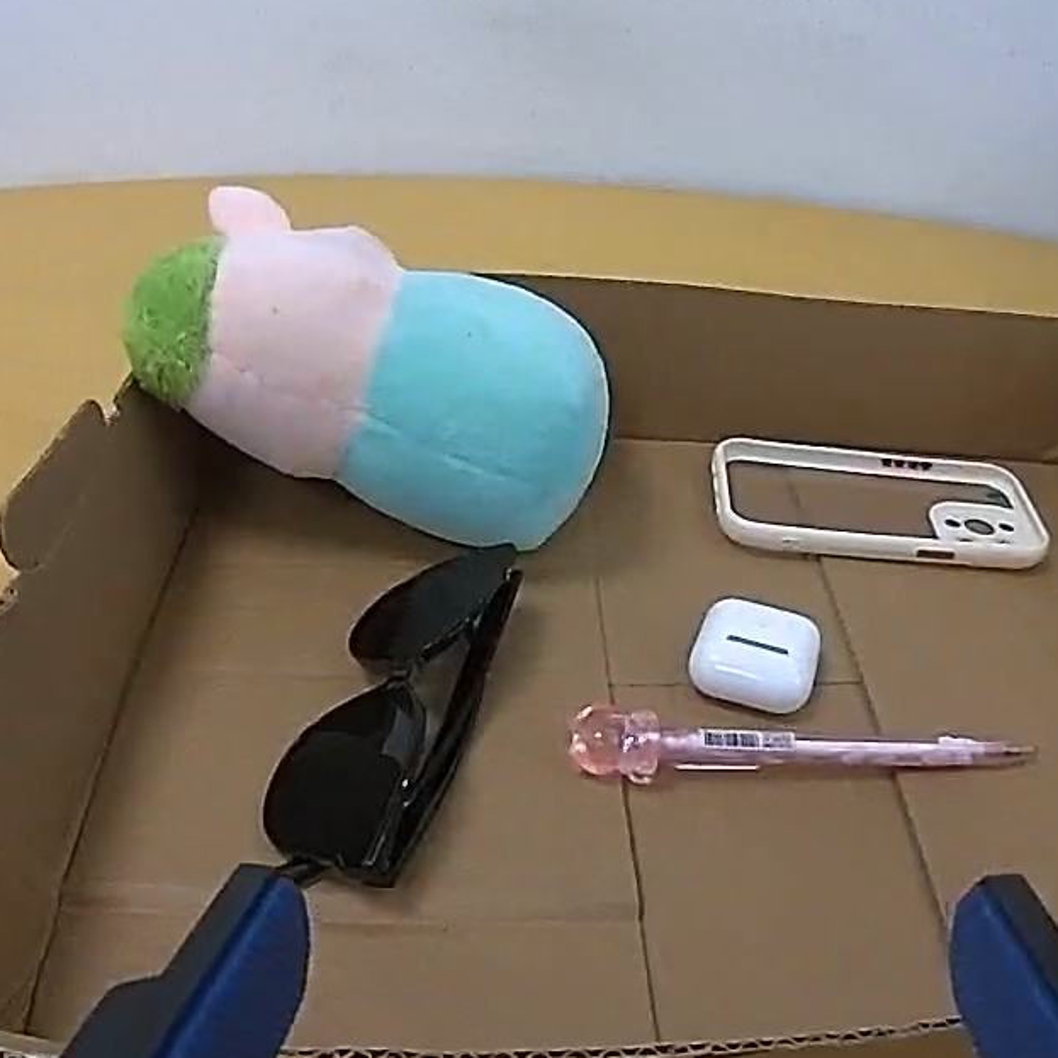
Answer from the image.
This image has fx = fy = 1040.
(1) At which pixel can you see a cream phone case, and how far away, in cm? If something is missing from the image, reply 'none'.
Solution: x=880, y=530, 43.0 centimetres
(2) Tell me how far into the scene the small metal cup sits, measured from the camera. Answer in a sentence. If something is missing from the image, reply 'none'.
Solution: none
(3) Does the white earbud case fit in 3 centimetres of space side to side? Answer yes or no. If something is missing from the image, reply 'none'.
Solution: no
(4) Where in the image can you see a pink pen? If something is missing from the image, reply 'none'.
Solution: x=792, y=748
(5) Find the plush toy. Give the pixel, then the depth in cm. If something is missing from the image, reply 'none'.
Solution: x=384, y=391, 34.0 centimetres
